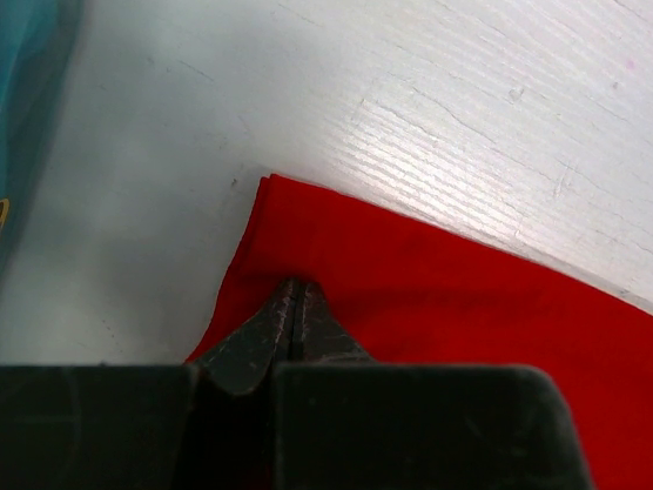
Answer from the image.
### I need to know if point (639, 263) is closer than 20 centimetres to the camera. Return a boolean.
true

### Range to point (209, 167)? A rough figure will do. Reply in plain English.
14 centimetres, roughly.

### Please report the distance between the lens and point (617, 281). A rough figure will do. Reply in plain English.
Roughly 16 centimetres.

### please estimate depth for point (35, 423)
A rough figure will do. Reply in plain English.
Its depth is about 3 centimetres.

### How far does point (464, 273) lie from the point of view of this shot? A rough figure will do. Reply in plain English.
The camera is 15 centimetres from point (464, 273).

